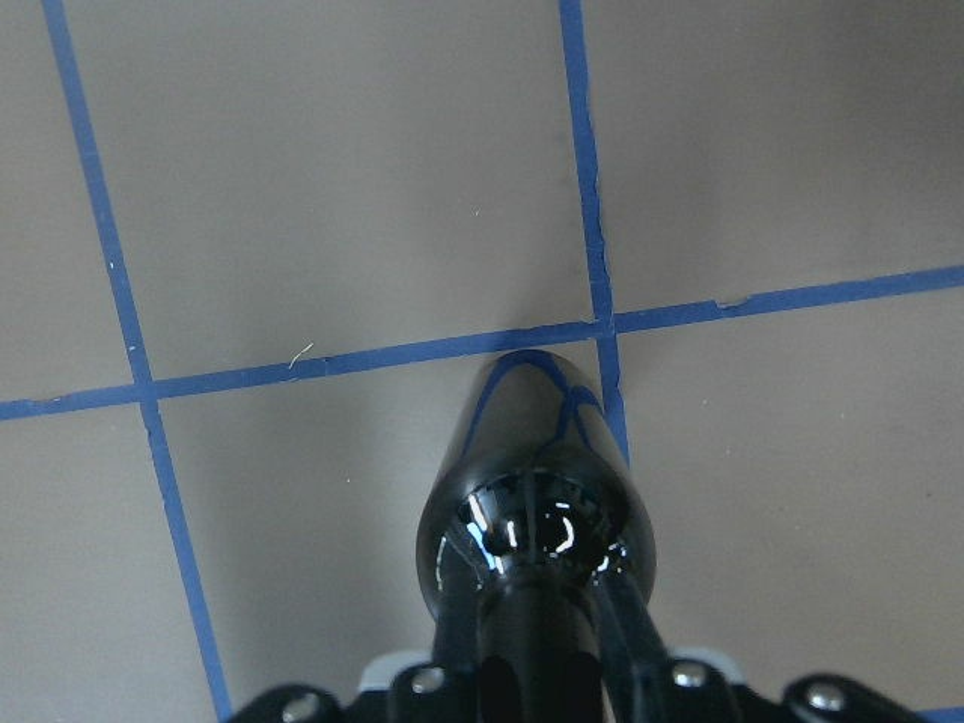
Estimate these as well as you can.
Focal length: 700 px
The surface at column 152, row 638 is 0.00 meters above the work surface.
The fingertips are 0.20 meters off the work surface.
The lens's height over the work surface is 0.34 meters.
